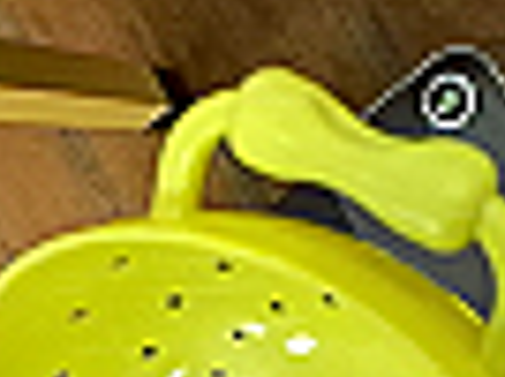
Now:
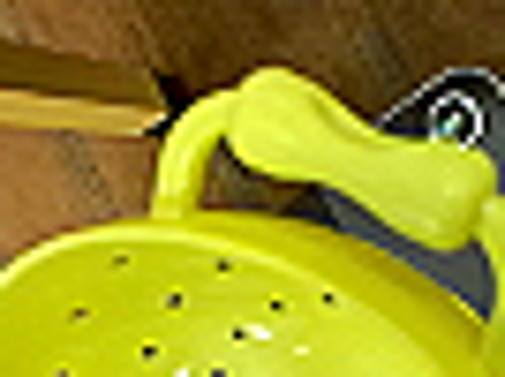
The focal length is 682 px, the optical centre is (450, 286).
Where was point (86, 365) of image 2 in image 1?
moved
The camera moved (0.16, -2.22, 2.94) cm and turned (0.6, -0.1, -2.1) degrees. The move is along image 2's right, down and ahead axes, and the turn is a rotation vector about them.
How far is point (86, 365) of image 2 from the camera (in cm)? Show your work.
Match in image 1: it moved, so can't triangulate
Depth ≈ 14.7 cm
